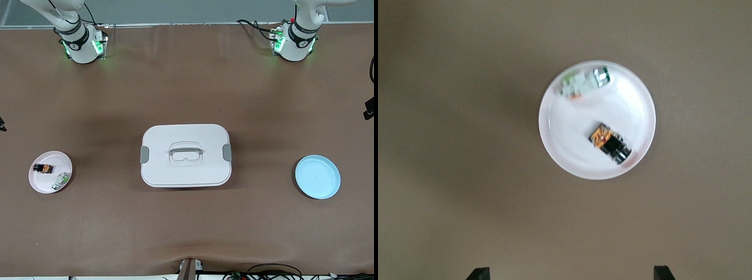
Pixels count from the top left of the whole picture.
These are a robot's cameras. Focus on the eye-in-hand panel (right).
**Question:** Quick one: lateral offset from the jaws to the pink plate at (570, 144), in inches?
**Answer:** 0.7 inches to the left

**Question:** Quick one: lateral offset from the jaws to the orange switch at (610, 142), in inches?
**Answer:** 1.8 inches to the right

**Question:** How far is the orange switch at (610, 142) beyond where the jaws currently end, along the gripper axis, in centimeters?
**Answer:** 28.0 centimeters

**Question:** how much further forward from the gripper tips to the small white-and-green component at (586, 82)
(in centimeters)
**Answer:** 25.6 centimeters

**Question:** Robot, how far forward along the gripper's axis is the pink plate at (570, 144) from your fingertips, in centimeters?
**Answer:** 30.9 centimeters

